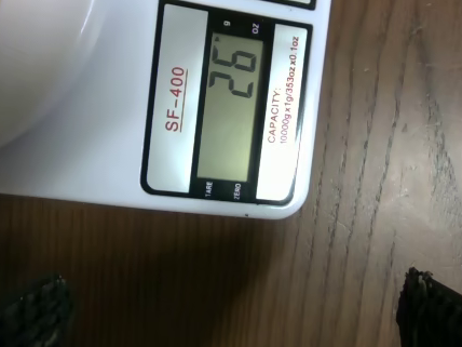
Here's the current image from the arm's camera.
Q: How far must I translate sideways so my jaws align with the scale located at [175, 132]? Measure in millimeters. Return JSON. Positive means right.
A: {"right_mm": -22}
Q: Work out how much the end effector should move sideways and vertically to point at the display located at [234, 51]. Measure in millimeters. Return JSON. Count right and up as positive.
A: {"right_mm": -1, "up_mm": 55}
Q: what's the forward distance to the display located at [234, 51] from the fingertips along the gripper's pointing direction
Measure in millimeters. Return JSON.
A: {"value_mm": 62}
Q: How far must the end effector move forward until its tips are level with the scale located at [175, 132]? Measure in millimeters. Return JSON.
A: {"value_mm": 47}
